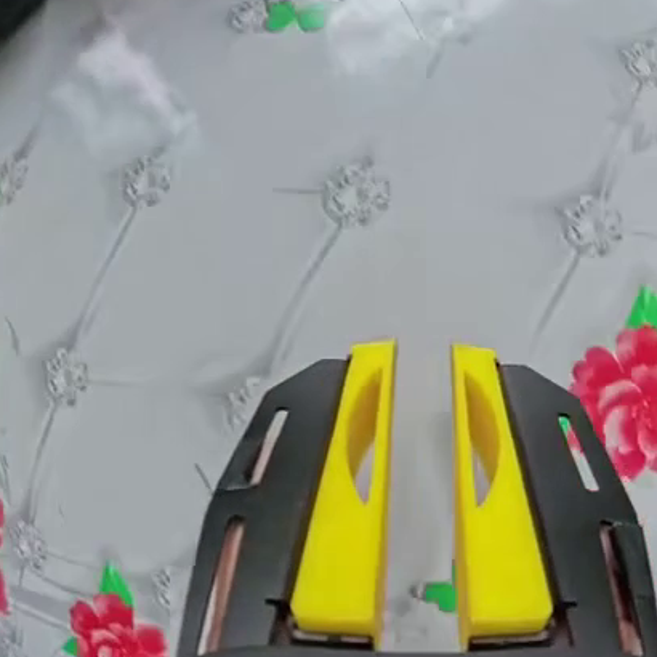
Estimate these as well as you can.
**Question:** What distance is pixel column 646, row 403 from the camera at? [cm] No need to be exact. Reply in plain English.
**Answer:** The distance between the camera and pixel column 646, row 403 comes out to 18 cm.

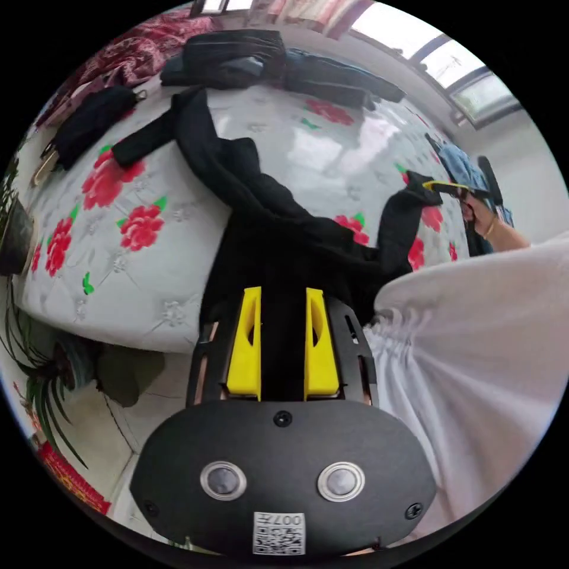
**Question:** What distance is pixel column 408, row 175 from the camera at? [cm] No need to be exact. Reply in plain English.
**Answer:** The distance between the camera and pixel column 408, row 175 comes out to 32 cm.

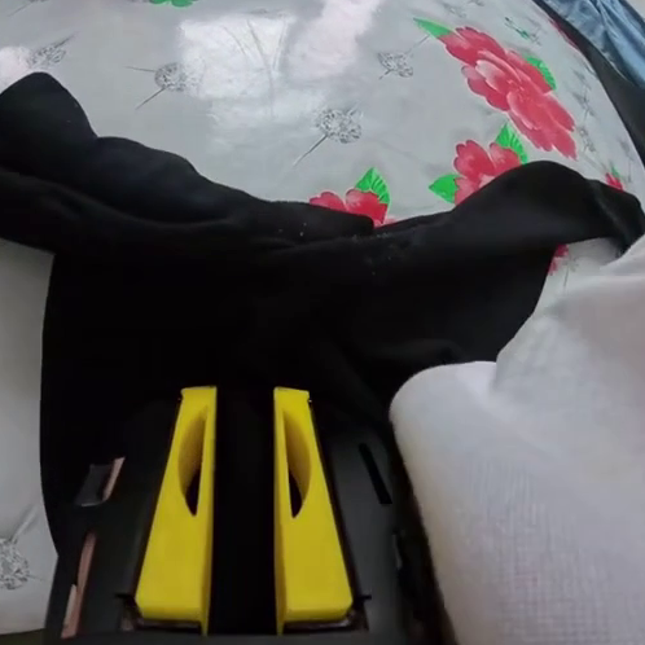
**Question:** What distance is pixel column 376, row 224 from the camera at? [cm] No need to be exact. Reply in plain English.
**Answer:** The distance between the camera and pixel column 376, row 224 comes out to 23 cm.

